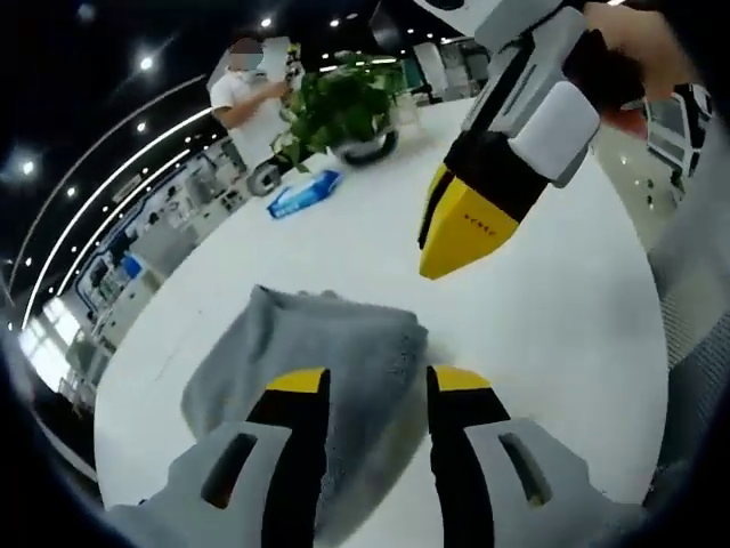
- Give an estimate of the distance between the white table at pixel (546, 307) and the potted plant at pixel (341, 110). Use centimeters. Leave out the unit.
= 54.0
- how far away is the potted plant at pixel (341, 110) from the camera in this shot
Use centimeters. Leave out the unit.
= 46.6
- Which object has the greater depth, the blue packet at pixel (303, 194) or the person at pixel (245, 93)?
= person
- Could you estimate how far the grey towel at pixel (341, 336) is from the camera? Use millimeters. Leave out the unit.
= 155
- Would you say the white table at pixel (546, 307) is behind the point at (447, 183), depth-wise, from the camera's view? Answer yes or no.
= yes
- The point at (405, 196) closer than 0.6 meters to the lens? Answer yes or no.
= yes
